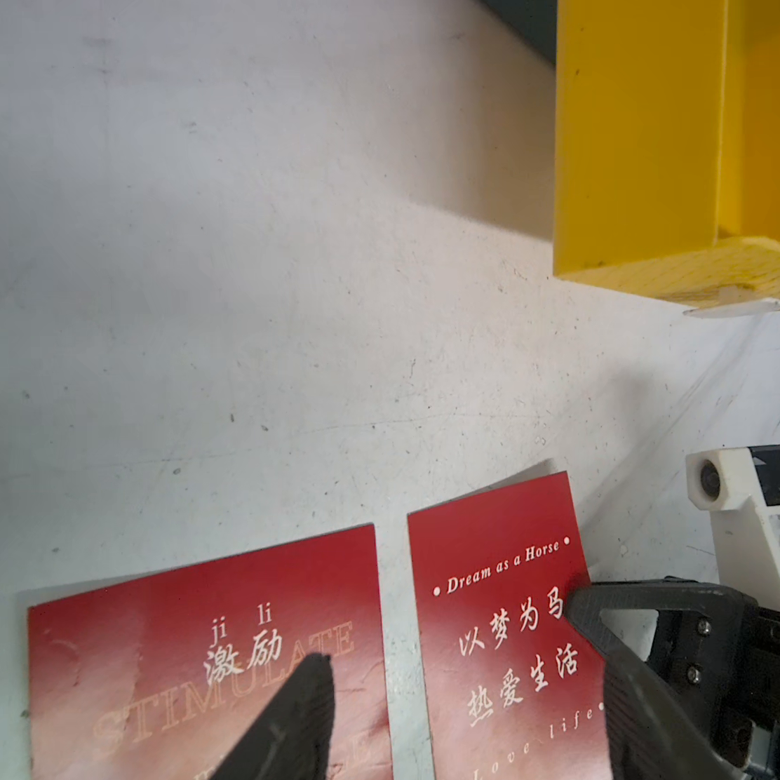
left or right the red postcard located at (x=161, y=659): left
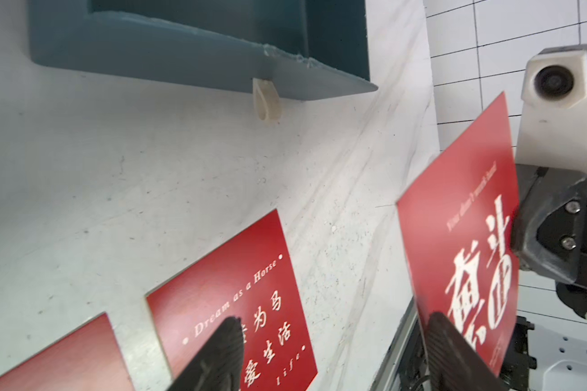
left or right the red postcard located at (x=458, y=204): right
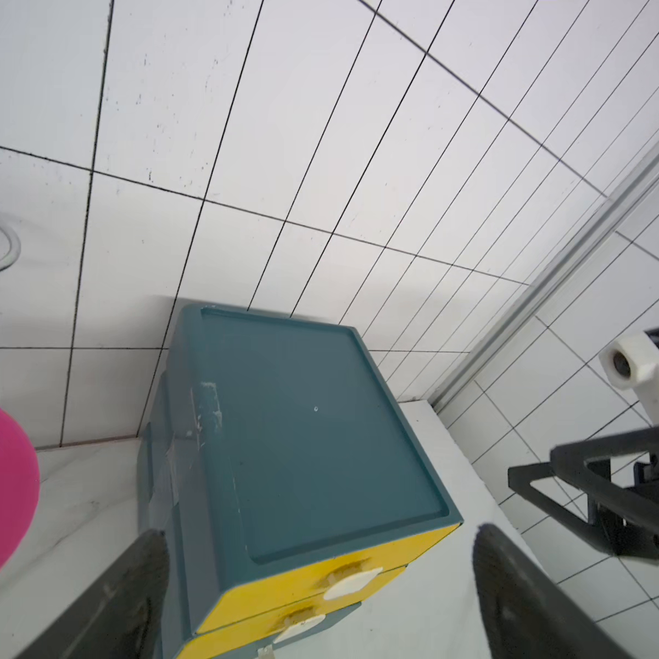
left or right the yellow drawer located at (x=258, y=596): left
